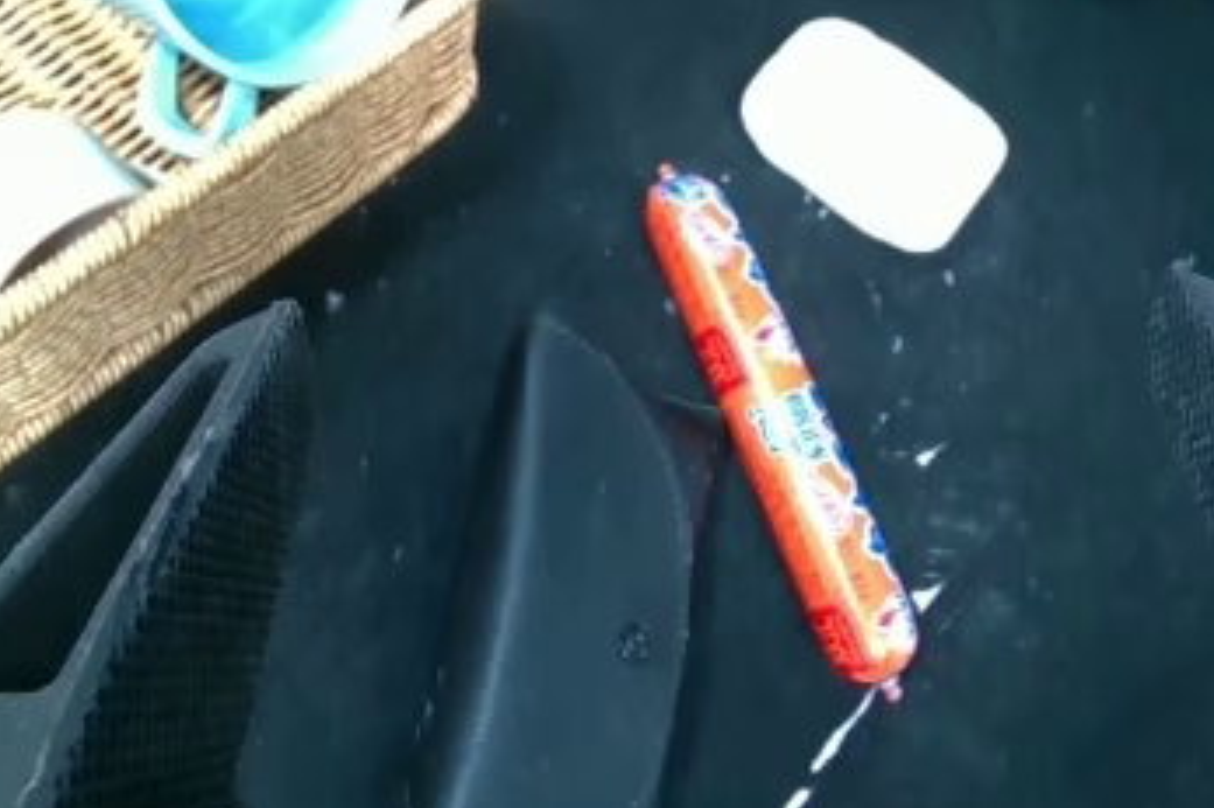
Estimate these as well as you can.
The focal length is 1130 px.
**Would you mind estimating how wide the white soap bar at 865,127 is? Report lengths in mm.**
I'd say 87 mm.

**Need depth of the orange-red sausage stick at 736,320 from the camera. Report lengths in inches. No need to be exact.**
Approximately 13 in.

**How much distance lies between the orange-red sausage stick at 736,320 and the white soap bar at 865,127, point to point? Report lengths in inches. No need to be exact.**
approx 4 in

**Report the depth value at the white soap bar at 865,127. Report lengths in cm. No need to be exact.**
The camera is 40 cm from the white soap bar at 865,127.

